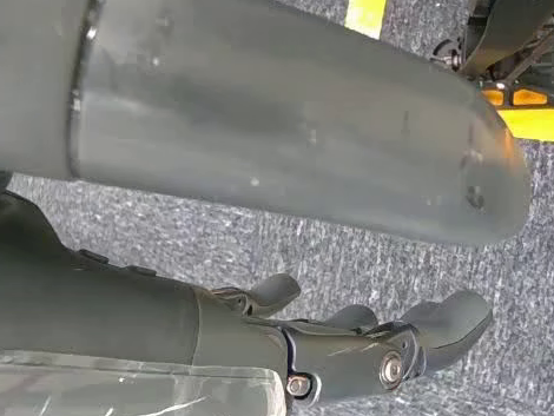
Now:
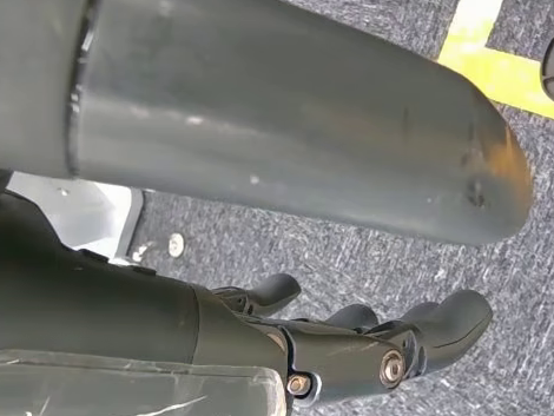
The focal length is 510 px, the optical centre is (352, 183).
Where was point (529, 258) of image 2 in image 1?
[452, 260]
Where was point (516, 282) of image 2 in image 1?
[445, 285]
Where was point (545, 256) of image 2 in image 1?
[465, 254]
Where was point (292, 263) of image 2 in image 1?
hidden
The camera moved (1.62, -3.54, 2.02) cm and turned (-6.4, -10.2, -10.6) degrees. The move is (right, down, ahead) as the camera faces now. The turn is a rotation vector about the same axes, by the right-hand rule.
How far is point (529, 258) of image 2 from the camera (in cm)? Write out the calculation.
Same point in image 1: (452, 260)
Lens distortion: small
Corrected for the turn = (452, 260) rotated by (6.4, 10.2, 10.6) degrees = (537, 231)
Disparity in y = 231 - 258 = -27 px
Pixels from centre = 231 - 183 = 48 px
Depth = (focal length * move down - pixels from centre * move ahead) / disparity = (510 * (-3.54) - 48 * 2.02) / (-27) = (-1805.4 - 96.96) / (-27) = -1902.36 / (-27) = 70.5 cm
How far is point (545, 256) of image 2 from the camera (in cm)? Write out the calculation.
Same point in image 1: (465, 254)
Lens distortion: small
Corrected for the turn = (465, 254) rotated by (6.4, 10.2, 10.6) degrees = (552, 228)
Disparity in y = 228 - 256 = -28 px
Pixels from centre = 228 - 183 = 45 px
Depth = (focal length * move down - pixels from centre * move ahead) / disparity = (510 * (-3.54) - 45 * 2.02) / (-28) = (-1805.4 - 90.9) / (-28) = -1896.3 / (-28) = 67.7 cm
